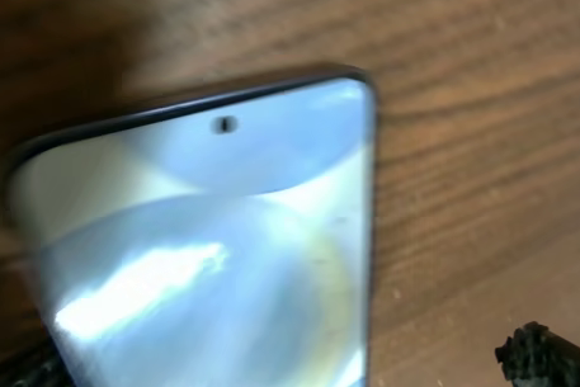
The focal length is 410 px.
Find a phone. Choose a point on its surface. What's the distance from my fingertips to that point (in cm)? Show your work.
Where the fingertips would meet: at (281, 348), depth ≈ 9.5 cm
Phone: at (189, 203), depth ≈ 8.1 cm
Ahead = object depth - fingertip depth = 8.1 - 9.5 = -1.4 cm
Right of the fingertips ≈ -1.8 cm
Down from the fingertips ≈ -3.4 cm
Straight-line distance = sqrt(ahead^2 + right^2 + down^2) = sqrt((-1.4)^2 + (-1.8)^2 + (-3.4)^2) = 4.1 cm
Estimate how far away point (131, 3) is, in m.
0.067
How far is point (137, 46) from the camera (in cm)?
7.0
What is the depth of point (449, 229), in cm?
13.0
